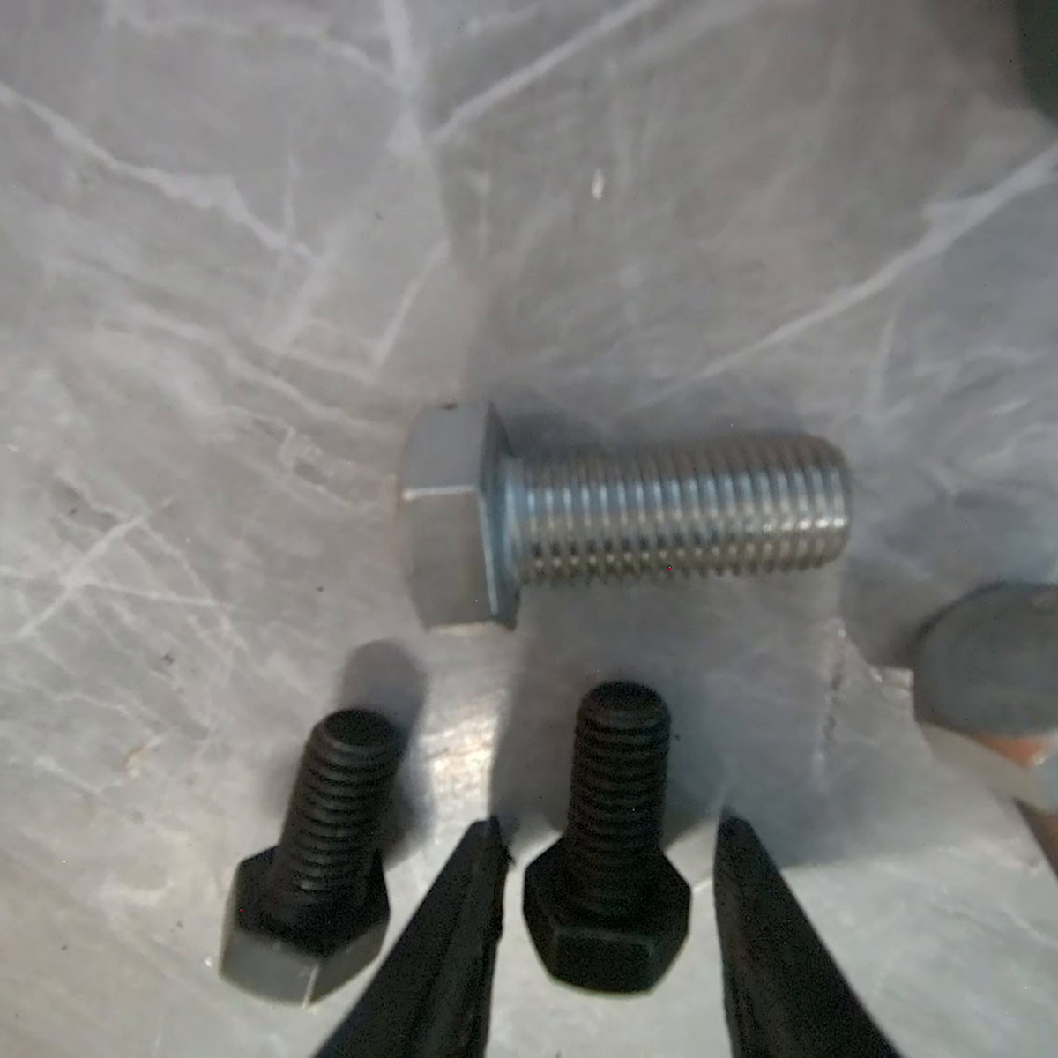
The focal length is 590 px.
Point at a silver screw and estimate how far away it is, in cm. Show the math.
Pixel: (741, 504)
Endpoints: (399, 514), (849, 514)
Size in pixels = 849 - 399 = 450 px
Actual size ~ 4.9 cm
Depth = focal length * actual size / size in pixels = 590 * 4.9 / 450 = 6.4 cm
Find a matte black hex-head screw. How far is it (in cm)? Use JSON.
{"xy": [305, 905], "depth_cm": 8.5}
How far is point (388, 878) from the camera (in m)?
0.104
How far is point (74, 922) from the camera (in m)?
0.112
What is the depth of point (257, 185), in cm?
7.5
